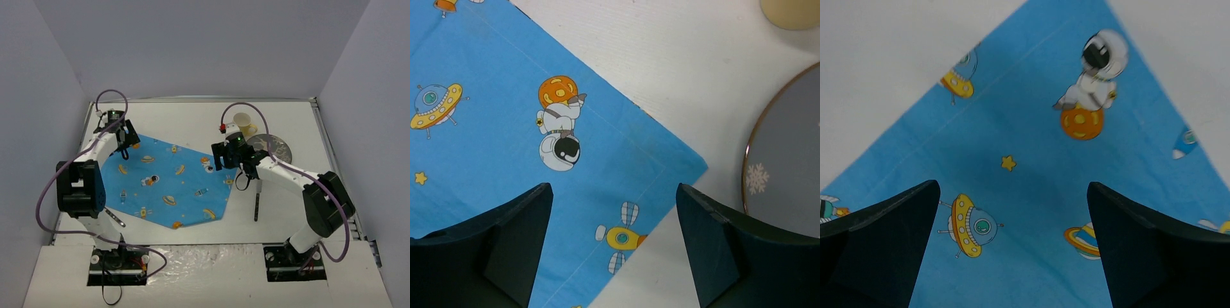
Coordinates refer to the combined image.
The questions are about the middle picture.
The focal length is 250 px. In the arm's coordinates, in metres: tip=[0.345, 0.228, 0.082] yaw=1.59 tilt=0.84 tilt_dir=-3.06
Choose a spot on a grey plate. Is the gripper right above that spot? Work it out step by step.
Grey plate: at (788, 160)
Where the gripper would land: (620, 174)
Gap right in the image ≈ 0.138 m
Gap up in the image ≈ 0.012 m
Image right, in the arm's axes = (cos(yaw), sin(yaw)) = (cos(1.59), sin(1.59)) = (-0.019, 1.000)
Image up, in the arm's axes = (-sin(yaw), cos(yaw)) = (-1.000, -0.019)
Move = gap right × image right + gap up × image up = 0.138 × (-0.019, 1.000) + 0.012 × (-1.000, -0.019) = (-0.015, 0.138) m
Target = tip + move = (0.345, 0.228) + (-0.015, 0.138) = (0.330, 0.366) m
Distance to move = √((-0.015)² + 0.138²) = 0.139 m
Lined up (within 0.02 m)? 0.139 ≥ 0.02, so no
